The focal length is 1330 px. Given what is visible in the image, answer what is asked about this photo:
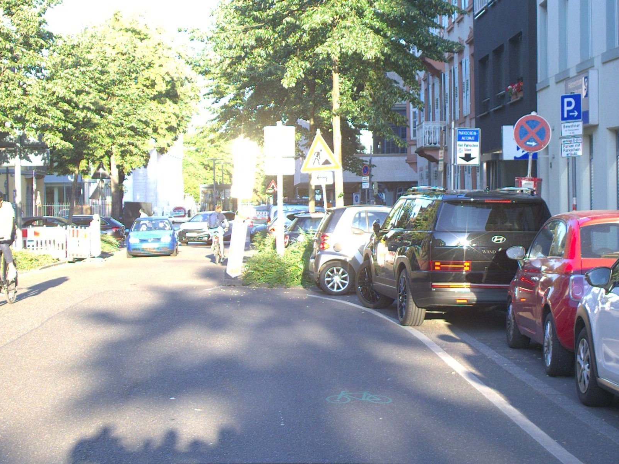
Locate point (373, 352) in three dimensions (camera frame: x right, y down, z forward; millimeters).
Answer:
(685, 1266, 14086)

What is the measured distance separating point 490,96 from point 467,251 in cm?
2570

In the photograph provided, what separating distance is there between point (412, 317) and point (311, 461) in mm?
8962

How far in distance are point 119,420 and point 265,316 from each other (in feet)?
29.4

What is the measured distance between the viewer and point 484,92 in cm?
4340

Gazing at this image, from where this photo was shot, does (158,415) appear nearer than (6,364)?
Yes

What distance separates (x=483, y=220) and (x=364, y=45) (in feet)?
36.6

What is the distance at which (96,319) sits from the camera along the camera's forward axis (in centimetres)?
1793

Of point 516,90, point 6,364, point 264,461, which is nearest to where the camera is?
point 264,461

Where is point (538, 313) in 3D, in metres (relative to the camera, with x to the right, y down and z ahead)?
(2.25, 0.80, 13.06)

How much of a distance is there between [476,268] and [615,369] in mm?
6143

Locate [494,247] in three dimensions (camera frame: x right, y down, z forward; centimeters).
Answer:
(219, 18, 1574)

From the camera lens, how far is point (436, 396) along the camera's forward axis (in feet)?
35.9

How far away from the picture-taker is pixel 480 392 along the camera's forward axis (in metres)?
11.1

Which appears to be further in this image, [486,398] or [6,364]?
[6,364]

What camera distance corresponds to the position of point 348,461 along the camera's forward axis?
8.05 meters

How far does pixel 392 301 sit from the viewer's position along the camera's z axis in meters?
19.2

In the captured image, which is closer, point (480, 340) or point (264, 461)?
point (264, 461)

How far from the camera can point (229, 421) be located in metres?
9.57

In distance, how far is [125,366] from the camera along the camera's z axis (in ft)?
42.0

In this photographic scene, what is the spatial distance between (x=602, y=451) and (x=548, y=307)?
4.07 metres

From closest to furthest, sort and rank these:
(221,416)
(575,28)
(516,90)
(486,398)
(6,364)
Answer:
(221,416), (486,398), (6,364), (575,28), (516,90)

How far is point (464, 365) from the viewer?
1291 cm
